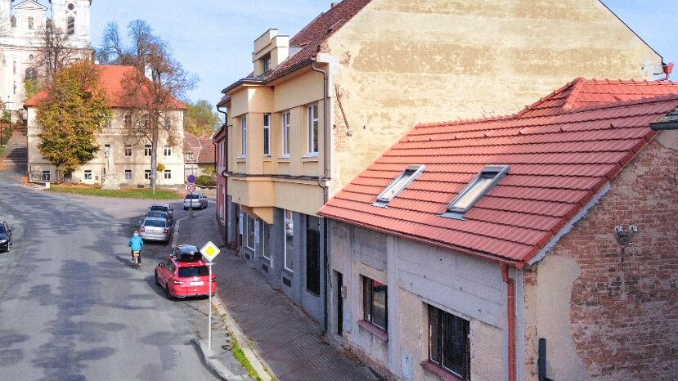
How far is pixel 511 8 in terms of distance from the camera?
65.3ft

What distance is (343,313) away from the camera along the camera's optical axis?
17.7m

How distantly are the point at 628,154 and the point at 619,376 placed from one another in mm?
3210

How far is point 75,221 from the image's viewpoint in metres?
43.2

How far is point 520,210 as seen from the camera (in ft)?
37.4

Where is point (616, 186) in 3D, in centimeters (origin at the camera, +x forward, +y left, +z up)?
(1063, -396, 7)

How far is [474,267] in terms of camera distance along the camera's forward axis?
454 inches

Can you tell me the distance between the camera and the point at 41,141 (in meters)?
67.3

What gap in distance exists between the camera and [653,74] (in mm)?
21206

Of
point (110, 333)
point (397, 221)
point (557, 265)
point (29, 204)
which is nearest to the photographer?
point (557, 265)

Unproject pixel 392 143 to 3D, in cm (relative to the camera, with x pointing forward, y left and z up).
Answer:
(1920, -140, 122)

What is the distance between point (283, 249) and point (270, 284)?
185 cm

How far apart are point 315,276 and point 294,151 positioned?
12.0 feet

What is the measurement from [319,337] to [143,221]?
23.9 m

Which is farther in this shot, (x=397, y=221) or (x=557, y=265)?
(x=397, y=221)

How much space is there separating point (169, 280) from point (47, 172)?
5085cm

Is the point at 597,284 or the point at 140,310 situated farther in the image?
the point at 140,310

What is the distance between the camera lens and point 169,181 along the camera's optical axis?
72.0 m

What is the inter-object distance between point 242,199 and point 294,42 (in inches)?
281

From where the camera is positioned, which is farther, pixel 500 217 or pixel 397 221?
pixel 397 221

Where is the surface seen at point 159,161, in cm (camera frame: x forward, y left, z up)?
(7113, 1741, 282)

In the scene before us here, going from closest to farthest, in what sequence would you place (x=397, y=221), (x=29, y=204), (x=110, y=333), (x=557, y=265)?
(x=557, y=265), (x=397, y=221), (x=110, y=333), (x=29, y=204)

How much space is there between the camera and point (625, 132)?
11.2m
